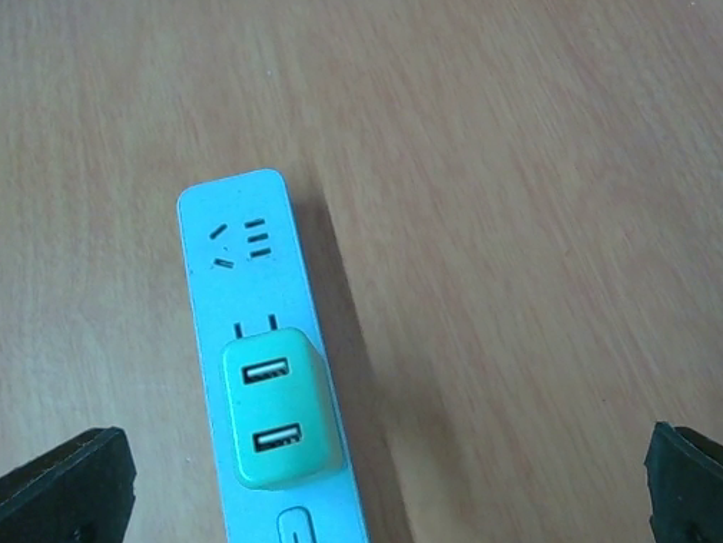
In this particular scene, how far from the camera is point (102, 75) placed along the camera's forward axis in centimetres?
28.2

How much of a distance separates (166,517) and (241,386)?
0.092 meters

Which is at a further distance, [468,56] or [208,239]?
[468,56]

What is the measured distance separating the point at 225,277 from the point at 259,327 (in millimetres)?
24

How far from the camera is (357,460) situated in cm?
21.4

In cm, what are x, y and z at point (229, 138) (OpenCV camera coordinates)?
(-6.2, -6.3, 26.5)

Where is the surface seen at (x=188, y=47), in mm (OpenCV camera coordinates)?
(-88, -113, 285)

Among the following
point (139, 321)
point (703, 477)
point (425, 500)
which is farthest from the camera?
point (139, 321)

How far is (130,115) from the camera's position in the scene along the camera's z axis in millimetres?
273

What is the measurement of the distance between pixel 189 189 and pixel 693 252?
0.212 metres

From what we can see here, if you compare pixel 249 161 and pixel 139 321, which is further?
pixel 249 161

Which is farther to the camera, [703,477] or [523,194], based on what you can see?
[523,194]

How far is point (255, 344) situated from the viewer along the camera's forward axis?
0.515 feet

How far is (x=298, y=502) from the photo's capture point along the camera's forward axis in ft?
0.604

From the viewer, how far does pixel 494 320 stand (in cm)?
22.9

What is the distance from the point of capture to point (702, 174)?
24.7 cm

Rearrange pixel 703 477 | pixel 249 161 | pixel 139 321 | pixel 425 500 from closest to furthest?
pixel 703 477, pixel 425 500, pixel 139 321, pixel 249 161

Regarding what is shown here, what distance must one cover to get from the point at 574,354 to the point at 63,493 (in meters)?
0.192

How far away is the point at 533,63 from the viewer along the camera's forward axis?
0.272 m

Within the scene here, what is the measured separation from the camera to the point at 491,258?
0.238 metres

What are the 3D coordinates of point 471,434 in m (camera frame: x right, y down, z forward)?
(0.042, 0.062, 0.215)

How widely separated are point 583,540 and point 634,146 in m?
0.170

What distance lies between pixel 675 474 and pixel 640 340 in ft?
0.504
